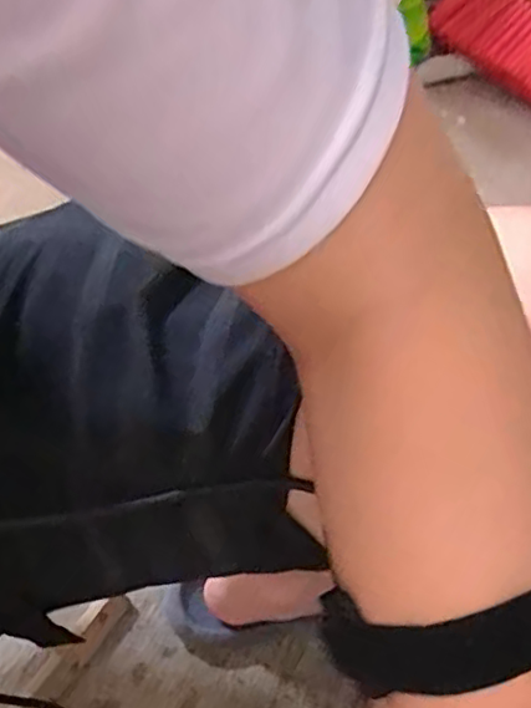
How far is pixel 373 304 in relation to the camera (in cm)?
18.4

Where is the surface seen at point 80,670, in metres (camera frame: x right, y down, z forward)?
(-0.179, 0.306, 0.642)

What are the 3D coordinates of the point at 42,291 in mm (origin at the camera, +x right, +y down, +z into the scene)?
(-102, -25, 333)

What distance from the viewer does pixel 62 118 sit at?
159 millimetres

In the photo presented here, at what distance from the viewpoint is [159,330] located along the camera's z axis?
30.4 cm

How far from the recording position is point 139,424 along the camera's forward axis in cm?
30.9

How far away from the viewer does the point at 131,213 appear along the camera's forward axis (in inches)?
7.08

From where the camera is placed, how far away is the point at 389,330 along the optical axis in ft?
0.610

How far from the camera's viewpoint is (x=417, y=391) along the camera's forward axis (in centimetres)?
19.0

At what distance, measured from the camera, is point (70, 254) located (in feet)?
1.086

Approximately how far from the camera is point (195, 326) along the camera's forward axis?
0.965ft

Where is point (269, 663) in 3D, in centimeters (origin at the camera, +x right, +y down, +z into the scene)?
(0.3, 30.1, 64.6)
